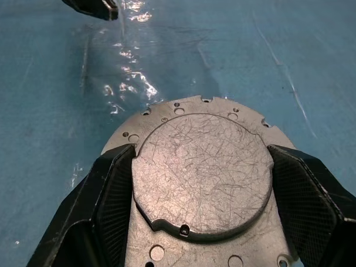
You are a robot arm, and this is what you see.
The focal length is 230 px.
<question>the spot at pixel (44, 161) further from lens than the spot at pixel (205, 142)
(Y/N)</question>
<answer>Y</answer>
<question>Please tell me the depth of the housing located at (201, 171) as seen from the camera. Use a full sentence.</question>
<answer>From where the picture was taken, the housing located at (201, 171) is about 3.5 in away.</answer>
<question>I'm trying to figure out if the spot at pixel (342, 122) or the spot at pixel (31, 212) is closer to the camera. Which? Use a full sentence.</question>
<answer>In this photo, of the spot at pixel (342, 122) and the spot at pixel (31, 212), the one closer to the camera is the spot at pixel (31, 212).</answer>
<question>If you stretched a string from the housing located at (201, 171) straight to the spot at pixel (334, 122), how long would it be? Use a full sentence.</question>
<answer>The real-world distance between the housing located at (201, 171) and the spot at pixel (334, 122) is approximately 5.6 in.</answer>
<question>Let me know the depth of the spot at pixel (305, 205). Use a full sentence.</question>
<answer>Seen from the camera, the spot at pixel (305, 205) lies at a depth of 2.8 in.</answer>
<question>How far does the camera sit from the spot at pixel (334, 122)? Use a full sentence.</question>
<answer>From where the picture was taken, the spot at pixel (334, 122) is about 7.0 in away.</answer>
